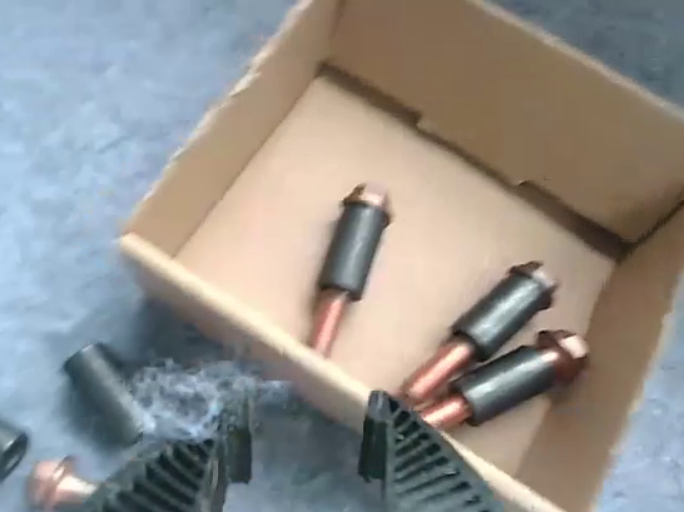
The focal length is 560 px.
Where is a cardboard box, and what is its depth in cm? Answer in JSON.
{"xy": [515, 150], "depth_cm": 23.0}
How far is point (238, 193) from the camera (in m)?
0.226
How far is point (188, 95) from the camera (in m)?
0.240
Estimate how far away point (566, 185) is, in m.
0.230
